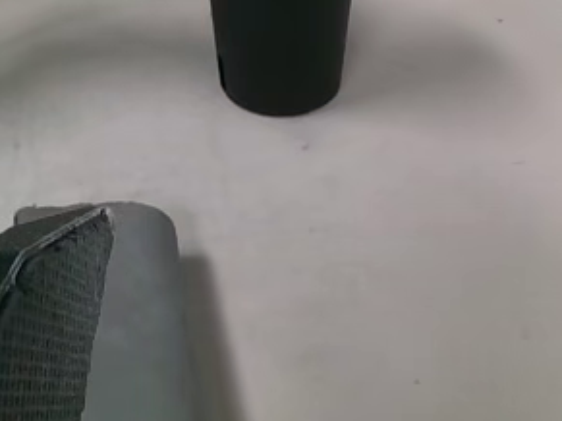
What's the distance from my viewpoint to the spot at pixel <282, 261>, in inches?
Estimated at 11.2 in.
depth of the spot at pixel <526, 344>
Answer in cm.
Estimated at 25.3 cm.
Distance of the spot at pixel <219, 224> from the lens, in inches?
Close to 11.8 in.
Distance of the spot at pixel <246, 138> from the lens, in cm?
About 34.2 cm.
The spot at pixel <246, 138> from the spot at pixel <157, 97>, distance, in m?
About 0.054 m, straight-line.
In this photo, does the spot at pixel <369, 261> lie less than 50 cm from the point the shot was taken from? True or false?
true
